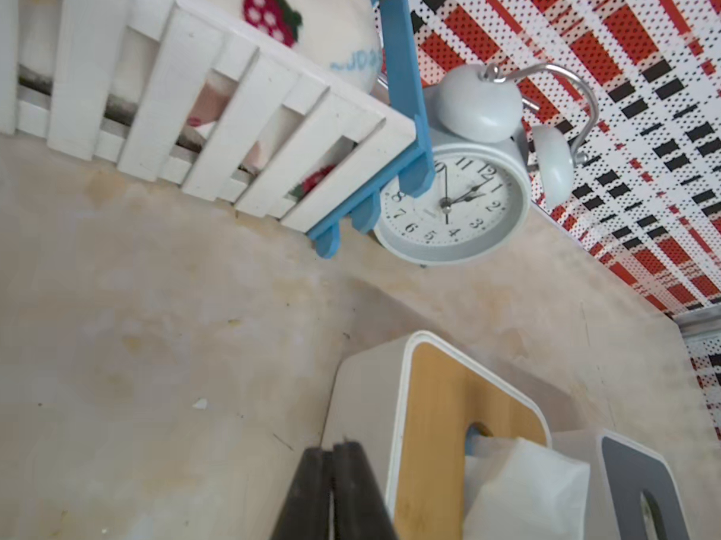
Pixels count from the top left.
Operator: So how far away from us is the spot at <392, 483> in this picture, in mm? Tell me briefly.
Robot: From the viewpoint of this photo, the spot at <392, 483> is 177 mm away.
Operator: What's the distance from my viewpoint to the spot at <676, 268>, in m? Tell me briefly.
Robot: Seen from the camera, the spot at <676, 268> lies at a depth of 0.696 m.
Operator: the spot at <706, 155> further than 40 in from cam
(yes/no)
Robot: no
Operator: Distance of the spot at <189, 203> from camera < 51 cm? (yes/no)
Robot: yes
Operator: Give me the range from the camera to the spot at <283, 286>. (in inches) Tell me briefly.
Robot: The depth of the spot at <283, 286> is 9.5 in.
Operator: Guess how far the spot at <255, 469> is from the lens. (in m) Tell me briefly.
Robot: In camera coordinates, the spot at <255, 469> has a depth of 0.197 m.
